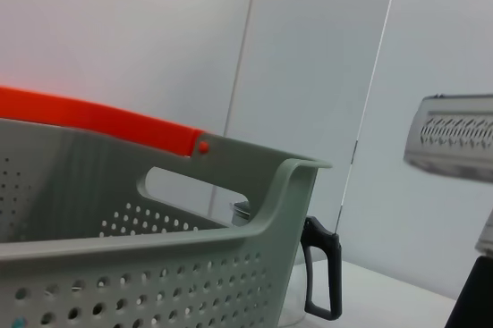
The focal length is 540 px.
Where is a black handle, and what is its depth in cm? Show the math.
Location: (317, 236)
Endpoints: (321, 224), (321, 317)
Apparent span = 317 - 224 = 93 px
Physical span ~ 10.0 cm
Distance from the camera = focal length * physical span / apparent span = 540 * 10.0 / 93 = 58.1 cm
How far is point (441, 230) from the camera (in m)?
0.883
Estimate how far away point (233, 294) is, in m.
0.277
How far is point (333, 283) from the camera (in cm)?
57.0
